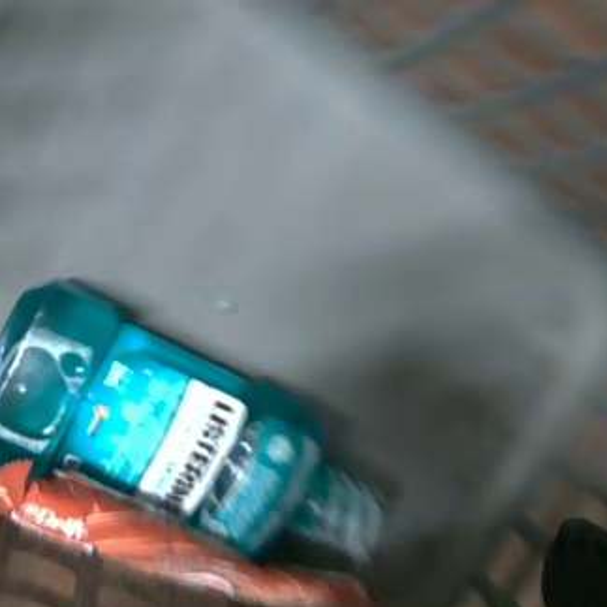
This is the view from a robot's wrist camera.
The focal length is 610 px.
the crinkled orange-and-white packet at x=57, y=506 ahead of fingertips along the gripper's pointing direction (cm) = 10.3
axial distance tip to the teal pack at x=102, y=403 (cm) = 12.8
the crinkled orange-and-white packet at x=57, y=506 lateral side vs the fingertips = left
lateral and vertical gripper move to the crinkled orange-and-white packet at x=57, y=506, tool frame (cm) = left 6.7; down 8.1
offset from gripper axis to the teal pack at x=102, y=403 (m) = left 0.053; down 0.052
